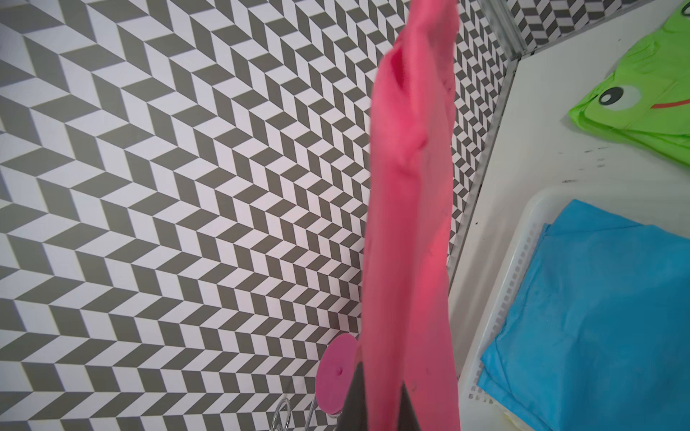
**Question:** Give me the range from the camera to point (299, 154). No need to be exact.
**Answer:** ~35 cm

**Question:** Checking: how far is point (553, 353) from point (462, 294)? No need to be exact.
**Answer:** ~17 cm

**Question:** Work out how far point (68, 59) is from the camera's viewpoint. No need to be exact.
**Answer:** ~22 cm

